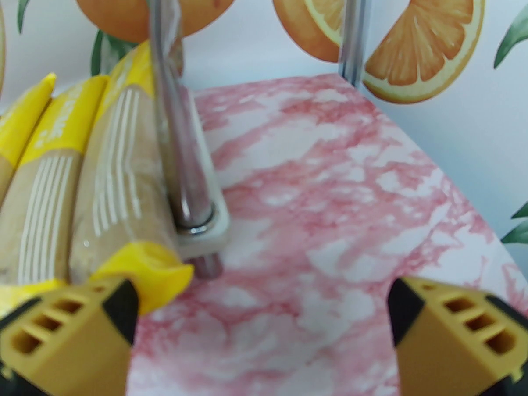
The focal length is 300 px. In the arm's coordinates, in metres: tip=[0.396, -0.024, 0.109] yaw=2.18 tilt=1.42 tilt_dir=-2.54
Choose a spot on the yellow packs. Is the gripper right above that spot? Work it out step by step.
Yellow packs: at (109, 193)
Going straight down, the gripper lands at: (266, 367)
Error right in the image ≈ -0.067 m
Error up in the image ≈ 0.040 m
Image right, in the arm's axes = (cos(yaw), sin(yaw)) = (cos(2.18), sin(2.18)) = (-0.572, 0.820)
Image up, in the arm's axes = (-sin(yaw), cos(yaw)) = (-0.820, -0.572)
Move = error right × image right + error up × image up = -0.067 × (-0.572, 0.820) + 0.040 × (-0.820, -0.572) = (0.006, -0.078) m
Target = tip + move = (0.396, -0.024) + (0.006, -0.078) = (0.402, -0.102) m
Distance to move = √(0.006² + (-0.078)²) = 0.078 m
Lined up (within 0.02 m)? 0.078 ≥ 0.02, so no
